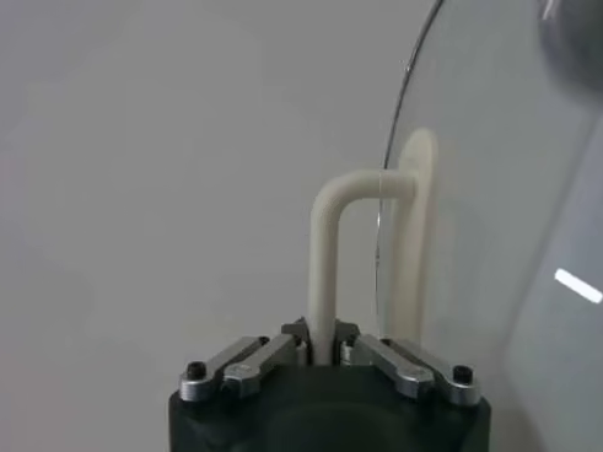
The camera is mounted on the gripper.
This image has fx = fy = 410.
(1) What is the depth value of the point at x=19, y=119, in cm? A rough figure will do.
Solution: Approximately 62 cm.
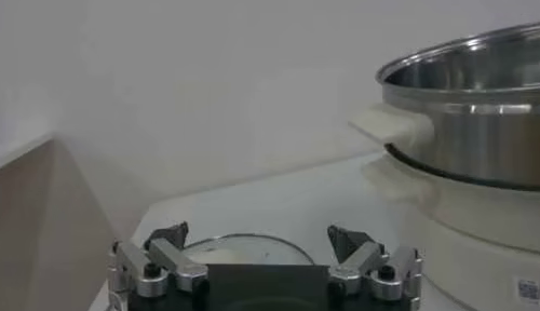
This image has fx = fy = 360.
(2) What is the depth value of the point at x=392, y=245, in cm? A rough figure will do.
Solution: Approximately 47 cm.
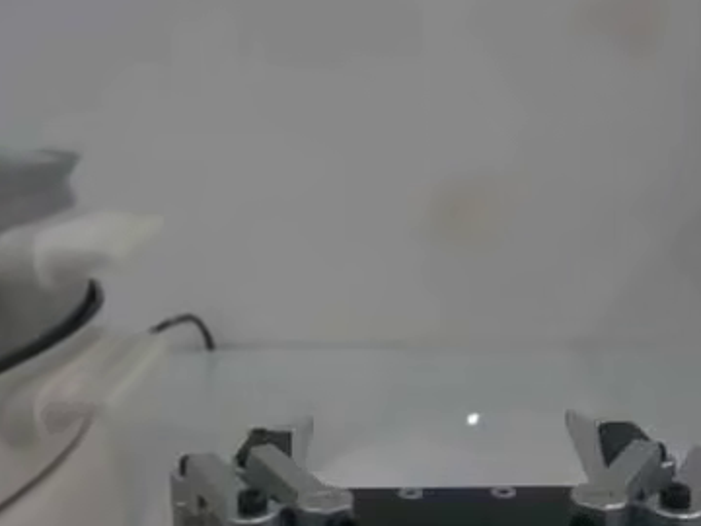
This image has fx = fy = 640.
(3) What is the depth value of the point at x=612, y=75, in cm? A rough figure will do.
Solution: Approximately 58 cm.
